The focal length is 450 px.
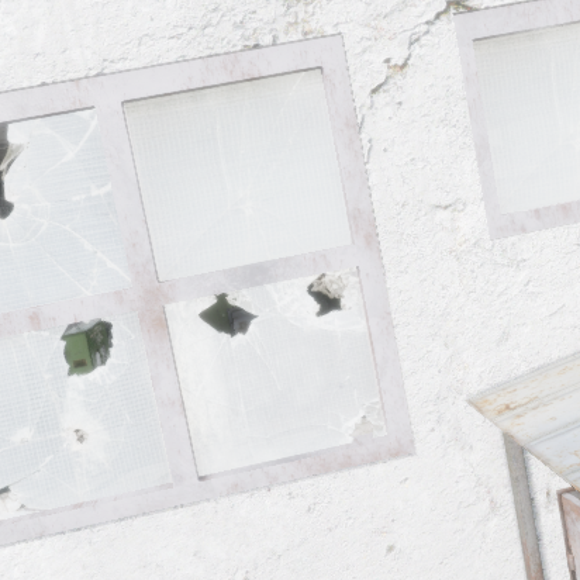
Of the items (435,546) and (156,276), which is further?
(435,546)

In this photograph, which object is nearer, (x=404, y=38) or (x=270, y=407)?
(x=404, y=38)

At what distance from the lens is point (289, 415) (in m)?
9.54

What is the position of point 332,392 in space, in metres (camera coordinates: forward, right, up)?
(10.29, 0.89, -2.15)

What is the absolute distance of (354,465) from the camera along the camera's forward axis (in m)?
2.88

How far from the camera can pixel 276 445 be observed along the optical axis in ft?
27.9

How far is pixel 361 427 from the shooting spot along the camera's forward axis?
866cm

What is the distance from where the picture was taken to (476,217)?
269cm

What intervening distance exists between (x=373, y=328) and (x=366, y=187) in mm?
831

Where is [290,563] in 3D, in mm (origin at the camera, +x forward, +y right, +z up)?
(2893, -13, -1582)

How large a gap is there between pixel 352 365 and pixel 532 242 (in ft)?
29.8

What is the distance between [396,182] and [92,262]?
14228 millimetres

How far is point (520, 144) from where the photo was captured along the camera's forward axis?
14573 millimetres

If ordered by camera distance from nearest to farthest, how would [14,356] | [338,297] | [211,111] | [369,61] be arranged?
[369,61] → [14,356] → [211,111] → [338,297]

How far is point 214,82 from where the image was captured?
239 cm

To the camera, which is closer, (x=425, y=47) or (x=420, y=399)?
(x=425, y=47)

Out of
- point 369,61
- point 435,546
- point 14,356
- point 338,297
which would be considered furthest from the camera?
point 338,297

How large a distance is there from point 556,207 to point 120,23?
275 centimetres

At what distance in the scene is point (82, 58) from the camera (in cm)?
224

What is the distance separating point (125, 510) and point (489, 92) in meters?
9.96

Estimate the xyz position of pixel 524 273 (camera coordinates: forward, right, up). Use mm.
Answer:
(2790, 1375, 117)

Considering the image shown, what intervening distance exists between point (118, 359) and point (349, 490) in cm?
1282

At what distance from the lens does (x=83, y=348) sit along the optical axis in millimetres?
8980
